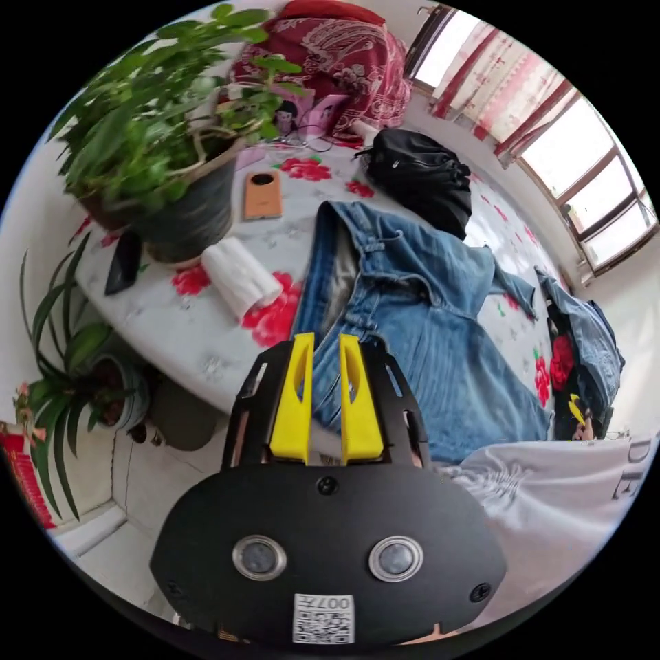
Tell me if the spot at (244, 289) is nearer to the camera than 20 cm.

No

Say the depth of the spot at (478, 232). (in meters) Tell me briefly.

Along the camera's viewing axis, the spot at (478, 232) is 0.573 m out.

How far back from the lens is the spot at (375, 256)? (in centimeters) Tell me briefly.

The spot at (375, 256) appears at a camera distance of 34.0 cm.

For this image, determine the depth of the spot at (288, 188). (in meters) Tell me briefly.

Seen from the camera, the spot at (288, 188) lies at a depth of 0.382 m.

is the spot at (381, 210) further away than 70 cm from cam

No

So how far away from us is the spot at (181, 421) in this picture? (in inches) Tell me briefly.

The camera is separated from the spot at (181, 421) by 21.7 in.

